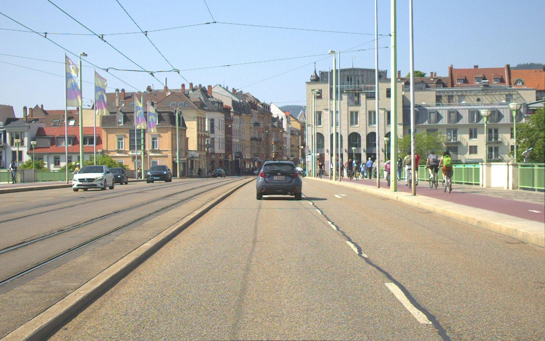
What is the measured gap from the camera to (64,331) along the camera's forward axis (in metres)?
8.36

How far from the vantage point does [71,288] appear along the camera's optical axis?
10.4 metres

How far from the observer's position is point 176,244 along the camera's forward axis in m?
16.4

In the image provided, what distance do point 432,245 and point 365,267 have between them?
3853mm

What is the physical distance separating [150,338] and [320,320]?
1.77 meters

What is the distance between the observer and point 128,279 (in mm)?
11797

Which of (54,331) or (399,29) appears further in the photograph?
(399,29)

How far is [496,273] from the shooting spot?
42.8 feet

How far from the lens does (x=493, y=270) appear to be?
43.7ft

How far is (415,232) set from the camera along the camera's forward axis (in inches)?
790

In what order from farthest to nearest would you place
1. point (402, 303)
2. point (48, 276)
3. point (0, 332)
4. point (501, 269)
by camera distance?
point (501, 269) → point (48, 276) → point (402, 303) → point (0, 332)

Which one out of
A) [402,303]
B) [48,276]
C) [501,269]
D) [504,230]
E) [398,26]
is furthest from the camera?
[398,26]

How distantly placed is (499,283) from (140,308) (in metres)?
4.74

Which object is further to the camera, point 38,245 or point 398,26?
point 398,26

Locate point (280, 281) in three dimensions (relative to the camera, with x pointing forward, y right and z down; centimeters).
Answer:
(1185, 12, 138)

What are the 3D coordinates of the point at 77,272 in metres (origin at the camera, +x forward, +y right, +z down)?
(12.07, -2.39, 1.30)

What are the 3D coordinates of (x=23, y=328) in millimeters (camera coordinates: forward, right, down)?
(8025, -2040, 1324)

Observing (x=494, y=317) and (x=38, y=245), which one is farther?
(x=38, y=245)

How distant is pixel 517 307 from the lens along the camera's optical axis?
1000cm

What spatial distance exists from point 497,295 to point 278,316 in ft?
9.74

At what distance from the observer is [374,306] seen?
996cm

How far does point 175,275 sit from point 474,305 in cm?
386

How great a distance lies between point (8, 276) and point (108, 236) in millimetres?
6021
